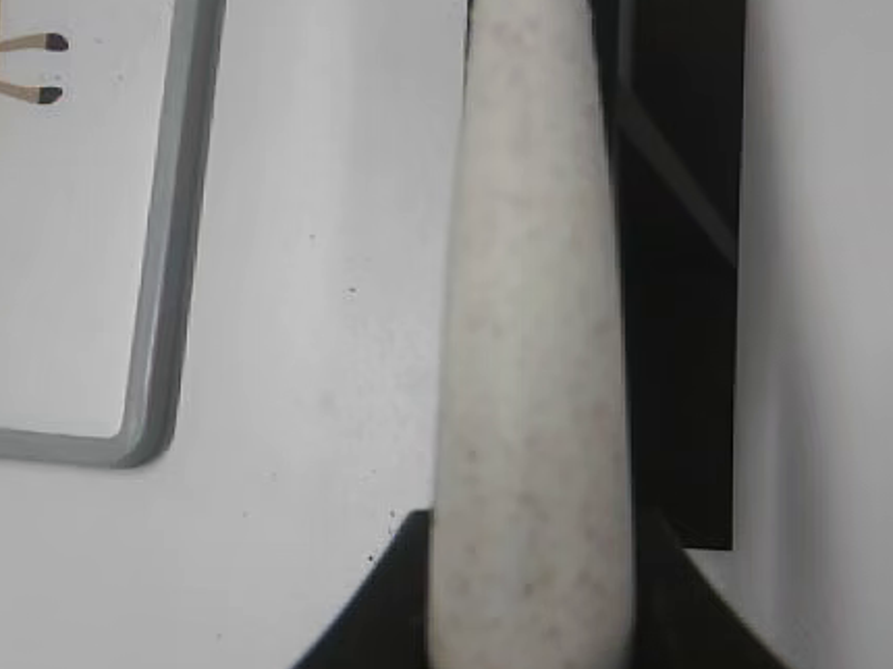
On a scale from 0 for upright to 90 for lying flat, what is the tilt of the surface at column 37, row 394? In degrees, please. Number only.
89

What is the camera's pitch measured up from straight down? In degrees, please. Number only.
13

